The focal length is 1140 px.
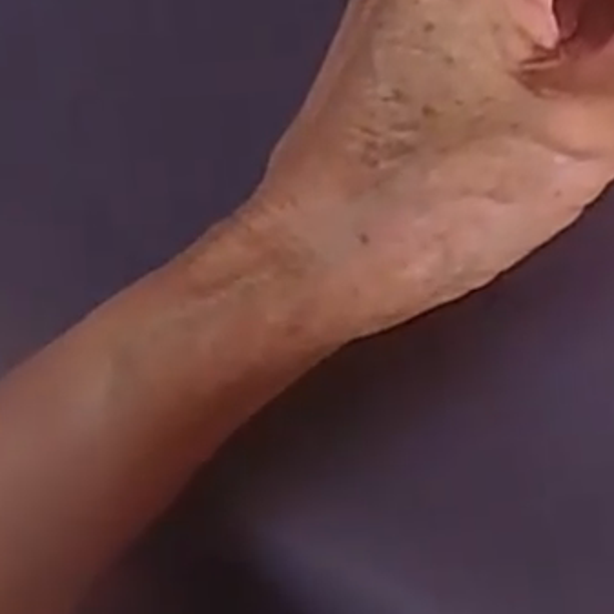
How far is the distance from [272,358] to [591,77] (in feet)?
0.280

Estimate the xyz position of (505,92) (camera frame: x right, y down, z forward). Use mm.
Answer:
(39, -42, 232)

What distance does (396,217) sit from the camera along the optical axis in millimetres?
230

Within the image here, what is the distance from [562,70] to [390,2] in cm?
3.8

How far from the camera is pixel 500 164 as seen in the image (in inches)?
9.08

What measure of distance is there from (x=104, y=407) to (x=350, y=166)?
6.9 cm

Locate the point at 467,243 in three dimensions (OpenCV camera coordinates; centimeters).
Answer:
(3.2, -1.3, 23.5)

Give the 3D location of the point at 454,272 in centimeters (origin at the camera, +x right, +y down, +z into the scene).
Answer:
(3.0, -0.7, 23.7)

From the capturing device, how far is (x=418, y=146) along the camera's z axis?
0.229 metres

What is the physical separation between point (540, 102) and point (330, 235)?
0.159ft

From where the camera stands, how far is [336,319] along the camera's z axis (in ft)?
0.773

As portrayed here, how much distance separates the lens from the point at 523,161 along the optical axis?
23.1 centimetres

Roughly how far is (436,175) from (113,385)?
3.03 inches

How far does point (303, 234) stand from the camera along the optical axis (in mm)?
233

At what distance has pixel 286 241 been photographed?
23.4 cm

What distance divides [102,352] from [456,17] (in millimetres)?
97

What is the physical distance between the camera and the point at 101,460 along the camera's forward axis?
0.754 ft

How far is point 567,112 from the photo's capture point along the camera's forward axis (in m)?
0.233
